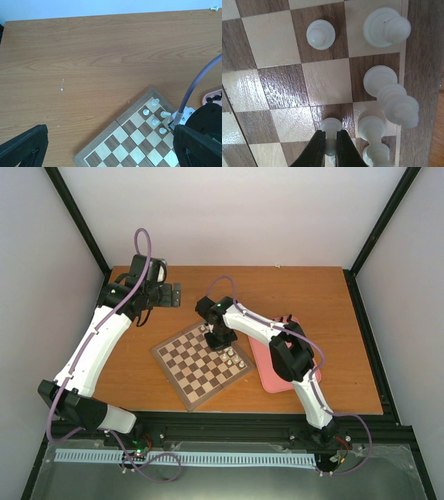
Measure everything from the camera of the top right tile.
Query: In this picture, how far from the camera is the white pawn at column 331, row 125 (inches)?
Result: about 3.8 inches
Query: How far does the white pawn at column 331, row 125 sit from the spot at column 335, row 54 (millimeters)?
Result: about 45 millimeters
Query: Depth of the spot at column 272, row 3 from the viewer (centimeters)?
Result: about 8.2 centimeters
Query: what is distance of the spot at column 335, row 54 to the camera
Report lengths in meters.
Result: about 0.091 meters
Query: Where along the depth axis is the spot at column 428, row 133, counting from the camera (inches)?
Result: about 4.3 inches
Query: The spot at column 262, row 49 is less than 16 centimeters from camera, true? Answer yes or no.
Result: yes
